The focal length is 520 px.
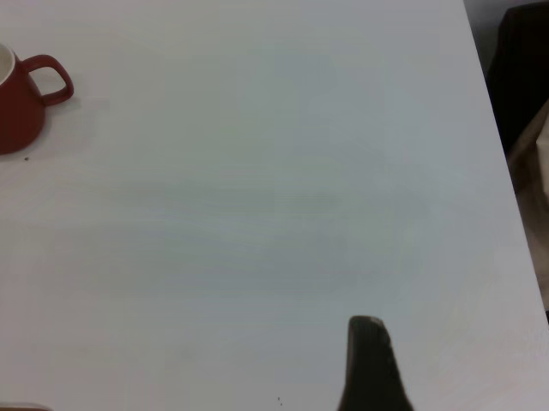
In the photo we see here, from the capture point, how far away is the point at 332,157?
56.4 cm

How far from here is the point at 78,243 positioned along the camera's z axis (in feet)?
1.64

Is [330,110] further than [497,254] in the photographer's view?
Yes

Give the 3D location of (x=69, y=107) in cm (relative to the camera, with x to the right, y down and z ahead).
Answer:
(-22.1, -11.3, 58.0)

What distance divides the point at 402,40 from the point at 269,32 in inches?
6.57

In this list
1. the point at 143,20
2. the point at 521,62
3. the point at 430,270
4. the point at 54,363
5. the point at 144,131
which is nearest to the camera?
the point at 54,363

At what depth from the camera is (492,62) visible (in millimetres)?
973

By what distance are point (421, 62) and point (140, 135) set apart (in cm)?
34.8

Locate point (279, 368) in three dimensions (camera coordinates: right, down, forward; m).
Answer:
(0.008, 0.137, 0.451)

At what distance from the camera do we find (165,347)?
0.46 meters

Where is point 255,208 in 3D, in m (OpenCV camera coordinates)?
(-0.015, -0.001, 0.528)

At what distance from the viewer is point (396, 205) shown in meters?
0.54

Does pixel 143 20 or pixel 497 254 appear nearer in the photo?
pixel 497 254

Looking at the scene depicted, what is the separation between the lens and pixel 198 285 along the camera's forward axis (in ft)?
1.59

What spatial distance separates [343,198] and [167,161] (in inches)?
7.42

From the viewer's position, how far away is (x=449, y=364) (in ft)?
1.51

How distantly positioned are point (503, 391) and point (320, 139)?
30.1 centimetres

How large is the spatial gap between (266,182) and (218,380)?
0.670 ft

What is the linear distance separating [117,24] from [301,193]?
12.79 inches

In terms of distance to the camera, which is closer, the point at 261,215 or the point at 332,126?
the point at 261,215

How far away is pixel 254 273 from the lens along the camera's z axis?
0.49 metres

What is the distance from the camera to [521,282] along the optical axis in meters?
0.50

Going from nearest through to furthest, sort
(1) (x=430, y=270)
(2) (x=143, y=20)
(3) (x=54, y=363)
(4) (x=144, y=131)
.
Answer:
(3) (x=54, y=363) → (1) (x=430, y=270) → (4) (x=144, y=131) → (2) (x=143, y=20)
